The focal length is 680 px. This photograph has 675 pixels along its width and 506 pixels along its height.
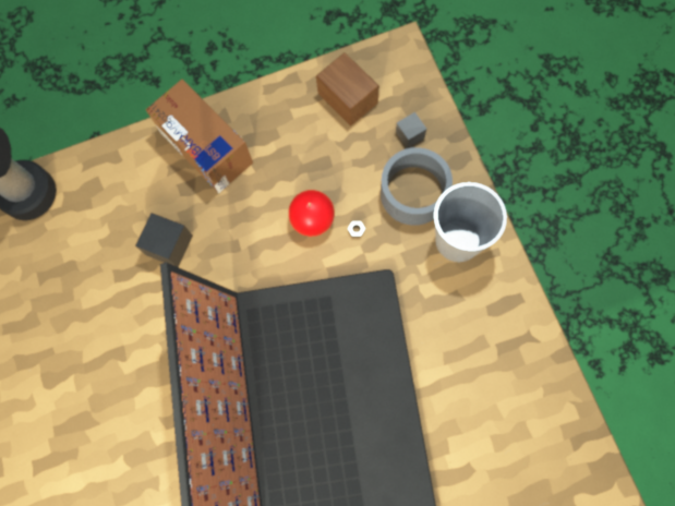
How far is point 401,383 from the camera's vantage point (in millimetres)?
857

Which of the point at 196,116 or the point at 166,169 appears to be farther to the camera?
the point at 166,169

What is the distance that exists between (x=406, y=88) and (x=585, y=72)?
86.8cm

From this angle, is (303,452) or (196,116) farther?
(196,116)

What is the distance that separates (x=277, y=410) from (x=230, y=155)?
0.331m

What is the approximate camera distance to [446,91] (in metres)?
0.974

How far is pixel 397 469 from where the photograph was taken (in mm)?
831

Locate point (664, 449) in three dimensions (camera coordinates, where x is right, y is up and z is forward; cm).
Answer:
(67.4, -40.6, 143.1)

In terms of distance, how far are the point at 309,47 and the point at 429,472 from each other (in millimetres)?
1183

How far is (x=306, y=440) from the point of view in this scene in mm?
843

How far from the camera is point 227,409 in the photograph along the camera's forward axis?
78.4 cm

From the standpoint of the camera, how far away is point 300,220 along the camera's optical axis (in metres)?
0.878

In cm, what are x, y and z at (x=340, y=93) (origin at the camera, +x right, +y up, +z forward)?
(0.4, 21.5, 92.1)

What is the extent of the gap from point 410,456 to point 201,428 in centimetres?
27.0

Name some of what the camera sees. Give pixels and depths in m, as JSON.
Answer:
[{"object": "box", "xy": [201, 135], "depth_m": 0.889}, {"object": "cube", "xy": [410, 130], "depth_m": 0.928}, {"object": "laptop", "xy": [293, 398], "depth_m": 0.855}, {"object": "block", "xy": [347, 88], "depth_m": 0.922}]

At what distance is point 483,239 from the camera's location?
0.887m

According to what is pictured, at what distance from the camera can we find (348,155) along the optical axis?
0.953m
